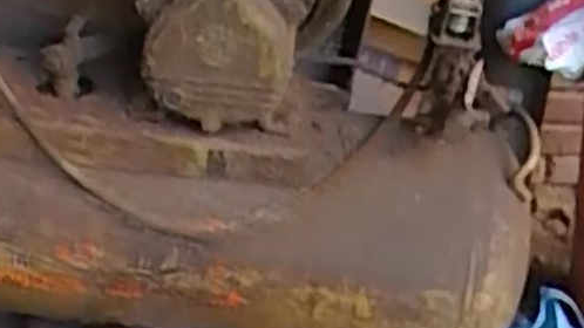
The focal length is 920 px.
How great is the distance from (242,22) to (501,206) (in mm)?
385

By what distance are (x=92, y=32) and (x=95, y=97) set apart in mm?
72

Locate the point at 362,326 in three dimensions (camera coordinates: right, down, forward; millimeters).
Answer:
(79, 184, 1062)

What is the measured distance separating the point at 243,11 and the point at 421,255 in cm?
35.5

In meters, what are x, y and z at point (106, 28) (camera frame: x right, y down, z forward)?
(-0.202, -0.147, 0.978)

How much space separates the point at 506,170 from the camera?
1075 millimetres

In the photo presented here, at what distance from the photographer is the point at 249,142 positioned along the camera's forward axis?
0.98m

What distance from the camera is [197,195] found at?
995 millimetres

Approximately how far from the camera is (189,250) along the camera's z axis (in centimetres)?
100.8

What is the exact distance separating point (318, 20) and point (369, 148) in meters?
0.16

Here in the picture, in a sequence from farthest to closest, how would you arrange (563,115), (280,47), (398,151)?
(563,115) > (398,151) > (280,47)

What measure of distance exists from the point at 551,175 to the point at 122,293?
898 mm

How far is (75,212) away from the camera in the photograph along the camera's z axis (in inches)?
39.18

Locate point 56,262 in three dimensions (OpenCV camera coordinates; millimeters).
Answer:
(-261, 110, 1009)

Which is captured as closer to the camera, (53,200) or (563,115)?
(53,200)

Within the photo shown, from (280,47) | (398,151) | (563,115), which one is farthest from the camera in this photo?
(563,115)

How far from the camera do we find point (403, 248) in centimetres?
104.0

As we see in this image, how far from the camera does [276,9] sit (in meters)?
0.90

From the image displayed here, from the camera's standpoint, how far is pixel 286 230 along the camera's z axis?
3.379 feet

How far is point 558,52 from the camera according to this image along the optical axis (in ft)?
3.85

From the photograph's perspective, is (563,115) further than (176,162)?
Yes

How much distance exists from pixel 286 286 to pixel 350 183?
0.440 ft
